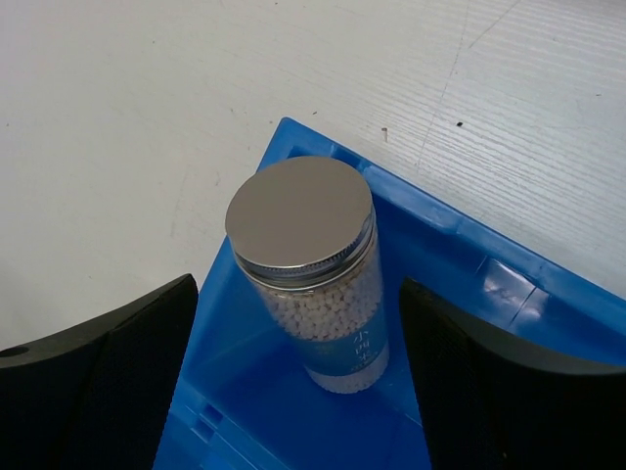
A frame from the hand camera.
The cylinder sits 13.6 cm from the camera.
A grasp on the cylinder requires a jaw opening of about 5.3 cm.
